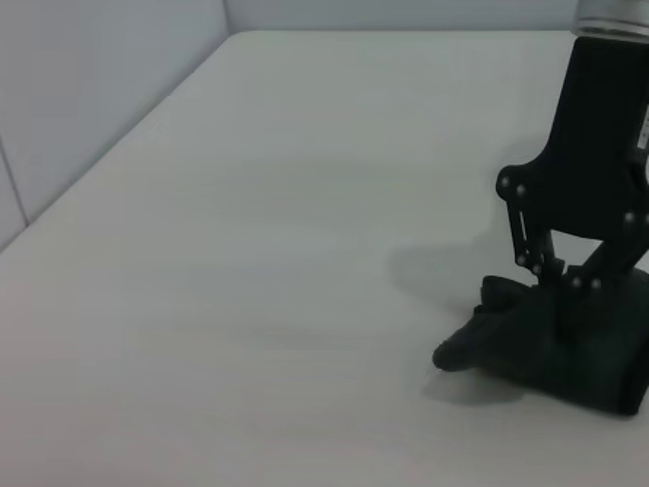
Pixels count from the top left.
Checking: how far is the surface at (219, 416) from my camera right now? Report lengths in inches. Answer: 18 in
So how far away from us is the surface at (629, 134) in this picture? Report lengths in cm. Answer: 38 cm
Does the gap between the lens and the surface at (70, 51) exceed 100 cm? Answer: Nope
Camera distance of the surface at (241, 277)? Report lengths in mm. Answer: 551 mm
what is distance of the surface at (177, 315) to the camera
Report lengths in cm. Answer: 53 cm
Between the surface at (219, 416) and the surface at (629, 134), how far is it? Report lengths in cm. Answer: 24 cm
